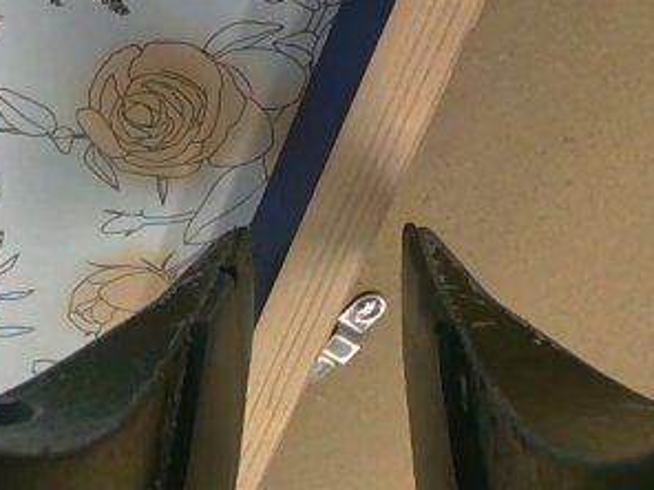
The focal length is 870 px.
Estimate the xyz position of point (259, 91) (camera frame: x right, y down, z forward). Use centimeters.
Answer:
(-1.2, -2.7, 15.2)

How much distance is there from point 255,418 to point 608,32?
100 millimetres

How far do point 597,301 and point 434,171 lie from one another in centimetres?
6.2

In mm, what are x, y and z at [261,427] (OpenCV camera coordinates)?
(-13, 35, 173)

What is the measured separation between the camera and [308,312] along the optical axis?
161 millimetres

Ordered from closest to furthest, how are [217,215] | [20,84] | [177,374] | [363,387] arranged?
[177,374], [20,84], [217,215], [363,387]

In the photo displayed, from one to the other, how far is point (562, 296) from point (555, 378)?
120mm

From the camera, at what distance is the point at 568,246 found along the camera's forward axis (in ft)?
0.63

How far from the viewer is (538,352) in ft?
0.30

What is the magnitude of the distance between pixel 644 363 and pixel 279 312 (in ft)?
0.36

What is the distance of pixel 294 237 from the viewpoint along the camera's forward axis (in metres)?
0.15

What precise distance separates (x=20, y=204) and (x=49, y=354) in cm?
3.4

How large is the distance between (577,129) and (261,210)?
66mm

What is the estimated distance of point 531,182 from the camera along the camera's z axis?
0.582 ft

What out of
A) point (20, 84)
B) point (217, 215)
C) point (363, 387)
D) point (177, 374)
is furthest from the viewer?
point (363, 387)

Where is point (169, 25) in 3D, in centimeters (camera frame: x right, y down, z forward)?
(-2.6, -3.6, 14.0)

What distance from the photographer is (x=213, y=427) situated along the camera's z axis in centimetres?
10.0

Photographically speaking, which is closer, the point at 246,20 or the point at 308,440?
the point at 246,20

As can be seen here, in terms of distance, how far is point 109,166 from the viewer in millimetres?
151

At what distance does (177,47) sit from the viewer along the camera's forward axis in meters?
0.14

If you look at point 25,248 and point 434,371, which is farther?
point 25,248

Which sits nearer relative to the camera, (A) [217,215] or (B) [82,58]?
(B) [82,58]

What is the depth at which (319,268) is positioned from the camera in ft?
0.51
